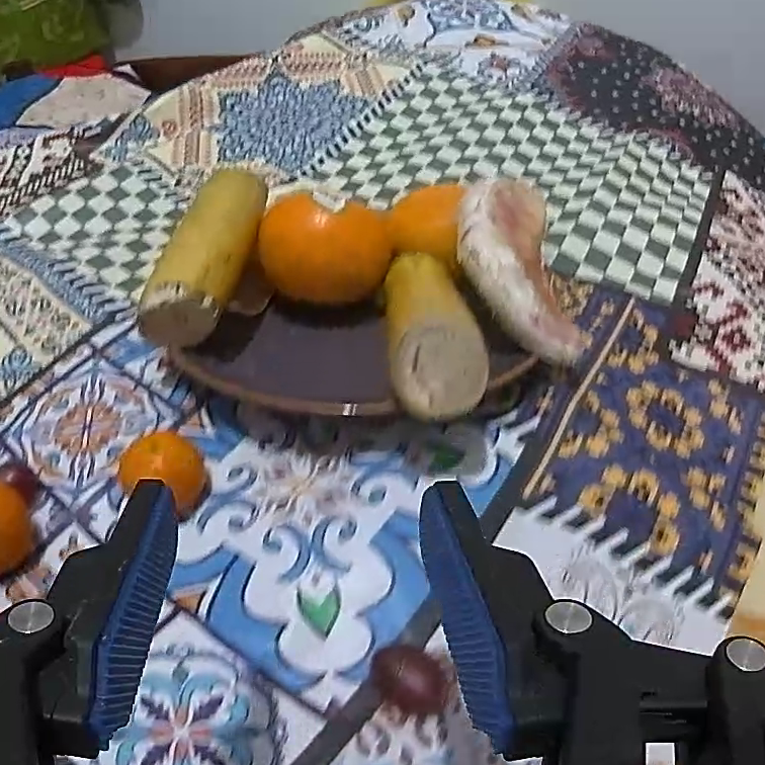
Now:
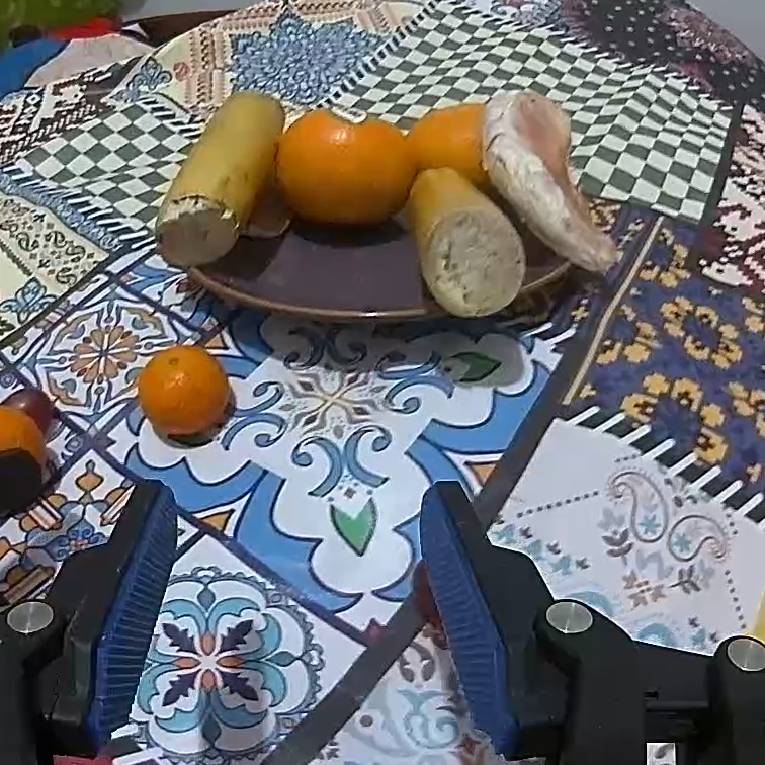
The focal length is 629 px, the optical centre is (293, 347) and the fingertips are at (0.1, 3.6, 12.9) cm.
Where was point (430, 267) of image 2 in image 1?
[398, 370]
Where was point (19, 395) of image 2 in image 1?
[6, 467]
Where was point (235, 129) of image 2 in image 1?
[217, 212]
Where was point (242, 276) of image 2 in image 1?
[221, 357]
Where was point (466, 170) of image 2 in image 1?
[442, 257]
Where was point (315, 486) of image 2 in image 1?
[283, 571]
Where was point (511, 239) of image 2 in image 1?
[476, 347]
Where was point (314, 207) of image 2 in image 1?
[292, 287]
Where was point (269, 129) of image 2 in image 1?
[252, 208]
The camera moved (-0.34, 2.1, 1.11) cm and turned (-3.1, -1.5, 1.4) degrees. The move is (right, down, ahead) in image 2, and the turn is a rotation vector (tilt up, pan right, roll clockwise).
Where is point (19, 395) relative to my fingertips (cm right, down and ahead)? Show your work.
In image 1: (6, 467)
Lens distortion: too large to triangulate
Estimated depth ≈ 23.7 cm
Right of the camera ≈ -11.1 cm
Down from the camera ≈ 1.9 cm
From the fingertips = (right, down, depth) - fingertips = (-11.1, 1.9, 23.7) - (0.1, 3.6, 12.9) = (-11.2, -1.7, 10.8) cm
Would closing now pinch that exact spot? no
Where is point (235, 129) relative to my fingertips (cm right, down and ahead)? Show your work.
In image 1: (217, 212)
Lens distortion: too large to triangulate
Estimated depth ≈ 27.7 cm
Right of the camera ≈ -2.7 cm
Down from the camera ≈ -10.1 cm
From the fingertips = (right, down, depth) - fingertips = (-2.7, -10.1, 27.7) - (0.1, 3.6, 12.9) = (-2.8, -13.7, 14.8) cm
Would closing now pinch that exact spot? no
